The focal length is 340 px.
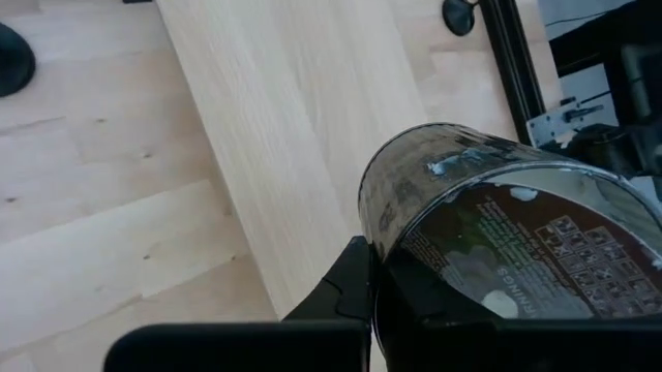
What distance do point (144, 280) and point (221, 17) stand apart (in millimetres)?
254

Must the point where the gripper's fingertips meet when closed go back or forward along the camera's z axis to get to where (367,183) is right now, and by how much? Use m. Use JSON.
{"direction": "forward", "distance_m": 0.020}

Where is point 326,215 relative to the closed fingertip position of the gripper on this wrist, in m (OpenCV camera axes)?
(-0.016, 0.001, 0.151)

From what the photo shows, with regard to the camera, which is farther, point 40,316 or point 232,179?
point 40,316

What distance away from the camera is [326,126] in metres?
0.266

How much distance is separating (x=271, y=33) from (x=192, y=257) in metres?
0.235

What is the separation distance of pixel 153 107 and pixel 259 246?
0.689ft

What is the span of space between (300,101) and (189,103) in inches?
6.47

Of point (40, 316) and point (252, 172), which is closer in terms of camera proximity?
point (252, 172)

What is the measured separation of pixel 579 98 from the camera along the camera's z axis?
0.812 metres

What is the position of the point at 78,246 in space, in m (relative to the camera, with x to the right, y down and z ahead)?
(-0.235, 0.052, 0.305)

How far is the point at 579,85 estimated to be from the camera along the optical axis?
2.643 ft

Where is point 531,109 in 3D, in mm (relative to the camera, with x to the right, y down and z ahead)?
(358, -146, 602)

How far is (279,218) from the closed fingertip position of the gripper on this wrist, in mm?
143

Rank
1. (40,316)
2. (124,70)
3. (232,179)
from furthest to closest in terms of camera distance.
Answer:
(124,70)
(40,316)
(232,179)

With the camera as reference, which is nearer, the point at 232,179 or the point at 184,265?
the point at 232,179

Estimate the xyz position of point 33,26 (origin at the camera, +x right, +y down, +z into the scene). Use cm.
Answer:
(-27.2, -14.8, 30.1)

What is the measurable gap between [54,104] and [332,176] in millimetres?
267

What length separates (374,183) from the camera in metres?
0.121

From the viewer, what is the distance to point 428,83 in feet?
1.691

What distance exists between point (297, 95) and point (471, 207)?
7.08 inches

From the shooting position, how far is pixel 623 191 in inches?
3.67

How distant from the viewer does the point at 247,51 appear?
0.790ft

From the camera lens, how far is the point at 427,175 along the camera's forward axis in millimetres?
96

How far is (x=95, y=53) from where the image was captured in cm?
32.1

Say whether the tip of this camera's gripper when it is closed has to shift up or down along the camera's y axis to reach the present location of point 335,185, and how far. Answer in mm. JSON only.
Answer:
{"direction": "up", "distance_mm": 22}

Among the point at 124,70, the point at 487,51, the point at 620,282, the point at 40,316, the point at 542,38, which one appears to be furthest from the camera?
the point at 542,38
